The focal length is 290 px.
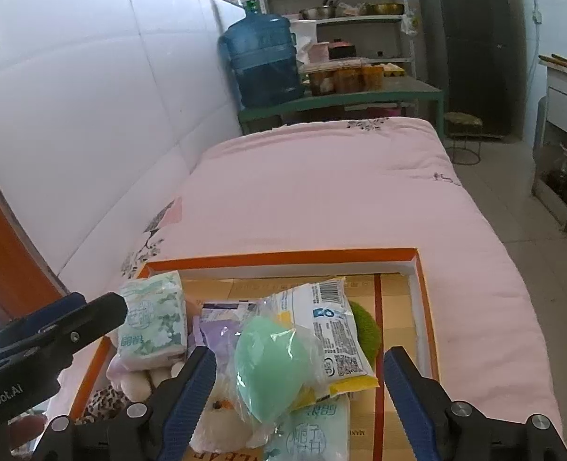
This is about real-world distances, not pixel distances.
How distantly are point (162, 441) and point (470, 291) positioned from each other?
0.269 m

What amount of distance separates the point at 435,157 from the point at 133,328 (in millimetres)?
512

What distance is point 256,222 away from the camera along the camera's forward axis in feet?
1.296

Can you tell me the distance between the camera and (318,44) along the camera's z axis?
4.302 ft

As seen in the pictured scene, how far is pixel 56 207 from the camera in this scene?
315 mm

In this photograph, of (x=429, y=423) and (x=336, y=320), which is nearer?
(x=429, y=423)

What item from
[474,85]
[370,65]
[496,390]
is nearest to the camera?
[496,390]

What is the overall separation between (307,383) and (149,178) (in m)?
0.521

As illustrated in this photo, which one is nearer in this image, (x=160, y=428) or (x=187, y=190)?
(x=160, y=428)

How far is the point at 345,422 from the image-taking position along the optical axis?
0.141 meters

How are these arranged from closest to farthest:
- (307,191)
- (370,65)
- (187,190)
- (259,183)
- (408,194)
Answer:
(408,194)
(307,191)
(259,183)
(187,190)
(370,65)

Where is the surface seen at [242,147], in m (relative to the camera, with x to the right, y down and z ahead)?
(-0.096, -0.194, 0.655)

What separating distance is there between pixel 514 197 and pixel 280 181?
4.560 feet

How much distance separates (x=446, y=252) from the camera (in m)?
0.274

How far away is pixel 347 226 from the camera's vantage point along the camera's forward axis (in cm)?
34.5

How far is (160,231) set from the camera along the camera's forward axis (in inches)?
17.78

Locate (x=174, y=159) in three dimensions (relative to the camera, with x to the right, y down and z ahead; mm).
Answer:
(-257, -174, 645)

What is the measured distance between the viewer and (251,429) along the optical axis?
0.446 feet

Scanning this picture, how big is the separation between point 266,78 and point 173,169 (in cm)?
67.4

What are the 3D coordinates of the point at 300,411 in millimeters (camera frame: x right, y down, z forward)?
(9, 108, 150)

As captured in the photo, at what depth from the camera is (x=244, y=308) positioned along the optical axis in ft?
0.829

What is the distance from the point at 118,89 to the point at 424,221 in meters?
0.568

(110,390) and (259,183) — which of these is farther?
(259,183)
